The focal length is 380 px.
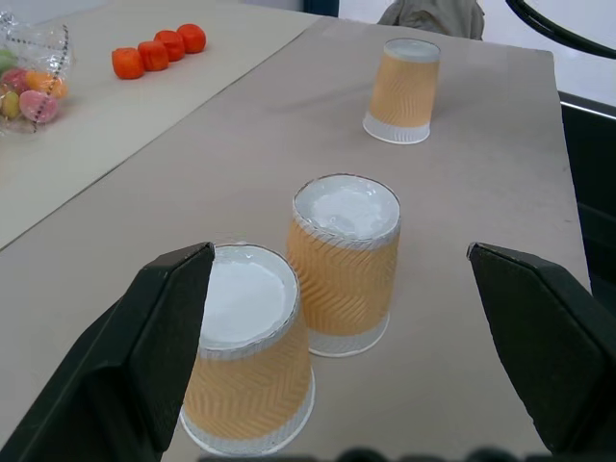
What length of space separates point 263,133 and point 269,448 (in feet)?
1.008

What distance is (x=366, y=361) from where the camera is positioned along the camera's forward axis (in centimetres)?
22.1

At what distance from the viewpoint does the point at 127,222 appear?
296 millimetres

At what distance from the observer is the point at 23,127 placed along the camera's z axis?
0.376m

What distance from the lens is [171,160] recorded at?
359 millimetres

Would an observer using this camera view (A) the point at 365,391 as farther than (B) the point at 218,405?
Yes

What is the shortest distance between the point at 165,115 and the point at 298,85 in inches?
6.98

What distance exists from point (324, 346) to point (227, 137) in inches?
10.13

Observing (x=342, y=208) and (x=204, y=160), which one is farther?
(x=204, y=160)

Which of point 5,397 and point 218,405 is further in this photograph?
point 5,397

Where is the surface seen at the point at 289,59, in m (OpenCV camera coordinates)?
(-0.026, -0.260, 0.560)

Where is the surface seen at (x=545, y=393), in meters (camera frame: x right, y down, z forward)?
(0.046, 0.031, 0.072)

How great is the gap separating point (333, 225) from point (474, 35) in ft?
3.868

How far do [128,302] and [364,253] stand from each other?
133mm

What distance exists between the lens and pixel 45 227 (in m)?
0.287

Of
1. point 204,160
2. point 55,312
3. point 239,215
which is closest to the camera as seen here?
point 55,312

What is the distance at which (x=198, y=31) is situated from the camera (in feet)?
1.788

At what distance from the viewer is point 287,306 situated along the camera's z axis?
15.4 centimetres

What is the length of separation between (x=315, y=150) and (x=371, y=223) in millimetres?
209

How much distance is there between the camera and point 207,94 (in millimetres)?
464

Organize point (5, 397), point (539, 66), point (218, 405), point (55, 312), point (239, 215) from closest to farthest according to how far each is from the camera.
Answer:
point (218, 405) < point (5, 397) < point (55, 312) < point (239, 215) < point (539, 66)

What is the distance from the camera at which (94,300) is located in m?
0.242

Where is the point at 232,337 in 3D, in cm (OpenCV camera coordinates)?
(-2.8, 4.0, 14.3)
